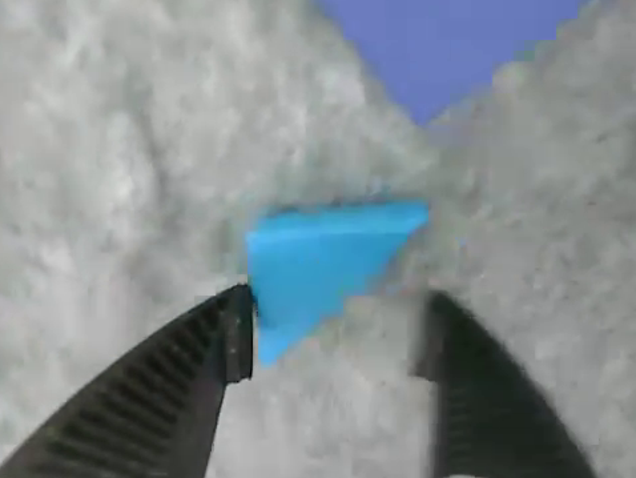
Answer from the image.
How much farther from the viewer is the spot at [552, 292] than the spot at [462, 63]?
Approx. 26 mm
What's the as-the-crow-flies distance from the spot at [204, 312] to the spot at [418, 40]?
Approx. 63 mm
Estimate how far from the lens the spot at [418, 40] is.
Approx. 100 mm
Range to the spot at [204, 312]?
Approx. 115 mm
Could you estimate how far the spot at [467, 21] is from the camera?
Approx. 100 mm
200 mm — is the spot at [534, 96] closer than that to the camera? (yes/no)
Yes
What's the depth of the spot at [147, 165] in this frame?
Approx. 115 mm
